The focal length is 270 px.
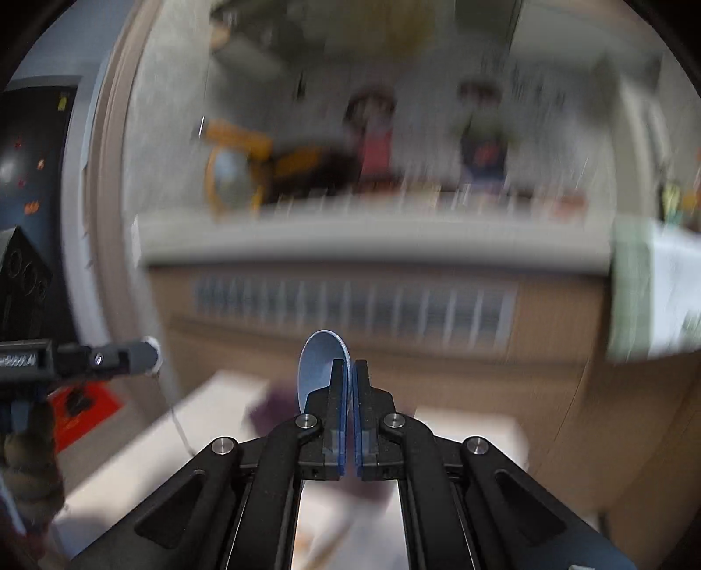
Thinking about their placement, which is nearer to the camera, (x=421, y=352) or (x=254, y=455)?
(x=254, y=455)

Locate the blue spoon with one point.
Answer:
(320, 366)

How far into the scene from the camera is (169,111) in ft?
1.675

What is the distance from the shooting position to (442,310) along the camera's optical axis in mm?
346

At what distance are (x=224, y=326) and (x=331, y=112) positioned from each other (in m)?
0.832

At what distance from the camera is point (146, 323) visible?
0.568m

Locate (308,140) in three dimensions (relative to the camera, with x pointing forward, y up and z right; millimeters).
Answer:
(887, 591, -152)

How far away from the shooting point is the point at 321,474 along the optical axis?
0.066m

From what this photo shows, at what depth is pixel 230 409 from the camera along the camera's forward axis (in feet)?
1.470

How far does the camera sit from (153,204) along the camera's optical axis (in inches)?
21.71

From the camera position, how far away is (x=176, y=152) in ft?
1.918

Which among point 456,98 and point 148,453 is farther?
point 456,98

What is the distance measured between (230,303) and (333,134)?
0.734 meters

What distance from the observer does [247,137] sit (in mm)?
455

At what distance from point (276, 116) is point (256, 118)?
81 millimetres

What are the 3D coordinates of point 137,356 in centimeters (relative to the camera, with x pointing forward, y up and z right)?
(12.1, -3.5, -12.5)

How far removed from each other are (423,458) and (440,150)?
916mm

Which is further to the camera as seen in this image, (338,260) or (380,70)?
(380,70)
